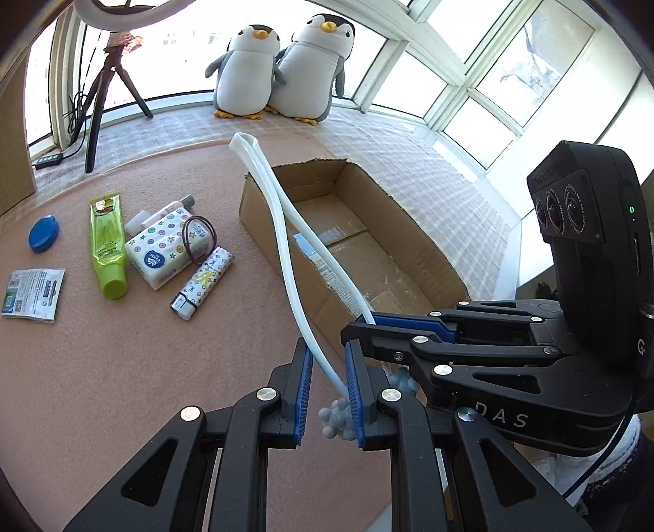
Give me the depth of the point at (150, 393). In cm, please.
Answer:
14.9
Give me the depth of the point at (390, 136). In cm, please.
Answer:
71.8
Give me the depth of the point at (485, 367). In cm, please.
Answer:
7.7
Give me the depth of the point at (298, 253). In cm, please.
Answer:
21.2
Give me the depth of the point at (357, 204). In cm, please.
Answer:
35.2
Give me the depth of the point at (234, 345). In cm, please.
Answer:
20.4
